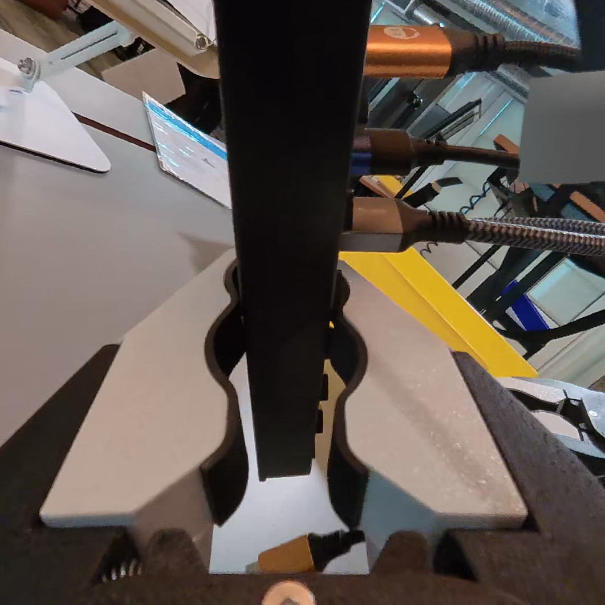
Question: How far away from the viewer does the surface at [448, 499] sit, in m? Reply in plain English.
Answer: The camera sees the surface at [448, 499] at a depth of 0.066 m.

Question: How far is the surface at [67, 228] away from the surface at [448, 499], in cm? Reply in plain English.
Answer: The distance from the surface at [67, 228] to the surface at [448, 499] is 30.7 cm.

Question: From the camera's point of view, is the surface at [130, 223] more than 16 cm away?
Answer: yes

